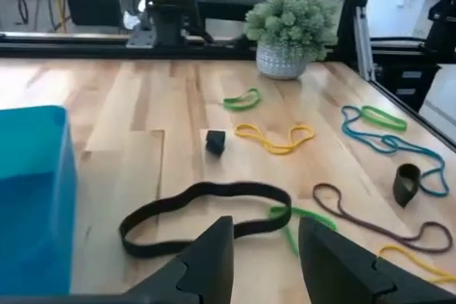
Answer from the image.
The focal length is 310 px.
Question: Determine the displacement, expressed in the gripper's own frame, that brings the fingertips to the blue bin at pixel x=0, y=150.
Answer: left 23.4cm, down 2.0cm, forward 18.1cm

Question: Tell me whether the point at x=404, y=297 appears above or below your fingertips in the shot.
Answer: below

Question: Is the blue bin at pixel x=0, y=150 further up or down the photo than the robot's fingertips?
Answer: up

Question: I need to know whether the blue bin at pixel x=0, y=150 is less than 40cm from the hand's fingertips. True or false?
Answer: true

